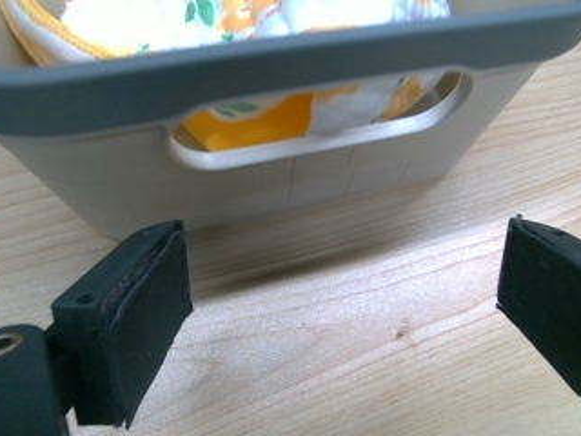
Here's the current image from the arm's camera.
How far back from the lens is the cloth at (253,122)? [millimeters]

114 millimeters

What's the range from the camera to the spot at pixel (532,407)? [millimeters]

136 millimeters

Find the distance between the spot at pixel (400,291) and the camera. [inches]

6.1 inches

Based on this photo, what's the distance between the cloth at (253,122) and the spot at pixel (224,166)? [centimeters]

1.5 centimeters

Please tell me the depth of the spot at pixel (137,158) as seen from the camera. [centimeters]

10.2 centimeters

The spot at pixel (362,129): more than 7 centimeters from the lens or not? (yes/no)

yes

